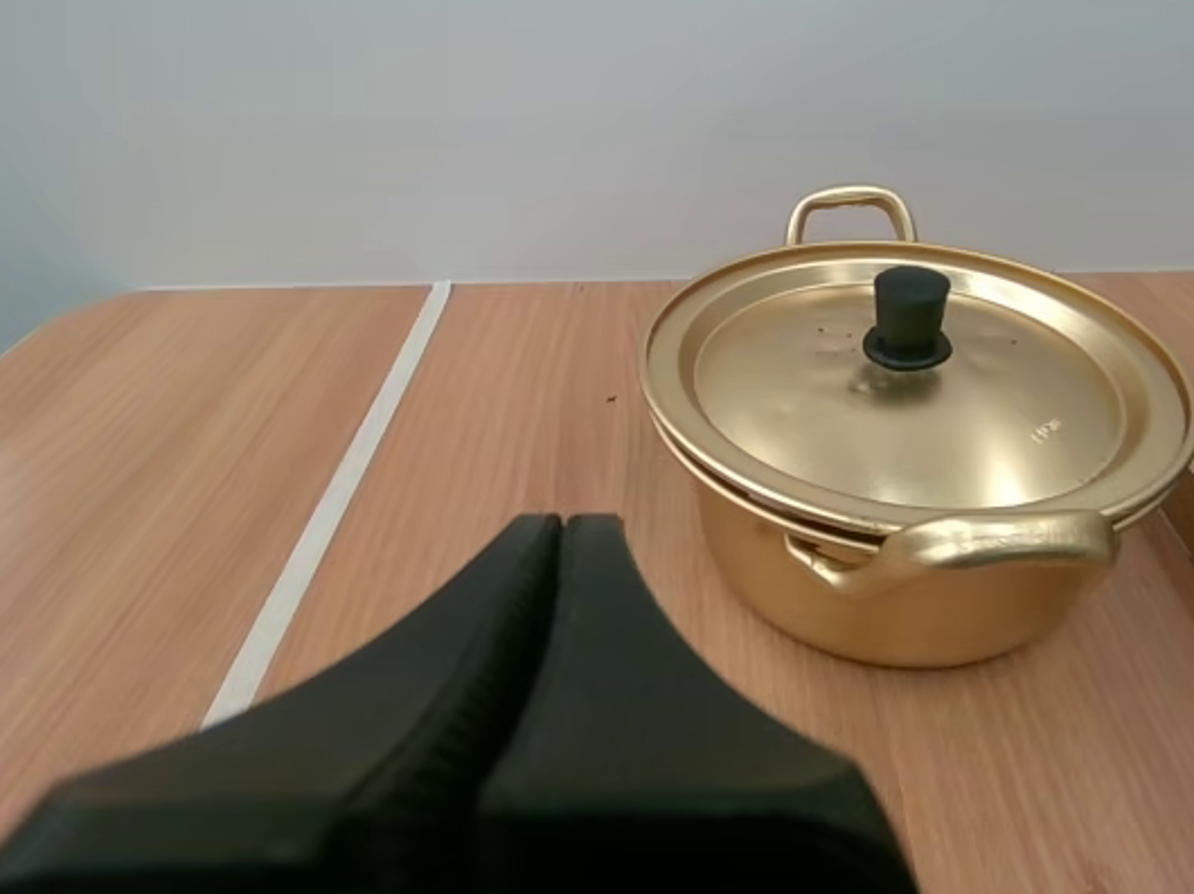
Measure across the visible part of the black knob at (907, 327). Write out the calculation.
True span ~ 3.3 cm
Endpoints: (907, 266), (907, 370)
Span in the image = 370 - 266 = 104 px
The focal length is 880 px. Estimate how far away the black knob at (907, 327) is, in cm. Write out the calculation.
Distance = focal length * true span / span in the image = 880 * 3.3 / 104 = 27.9 cm
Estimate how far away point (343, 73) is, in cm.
44.1
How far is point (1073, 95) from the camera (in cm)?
43.7
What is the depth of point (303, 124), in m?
0.457
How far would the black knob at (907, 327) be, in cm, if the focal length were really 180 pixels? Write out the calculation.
Distance = focal length * true span / span in the image = 180 * 3.3 / 104 = 5.7 cm
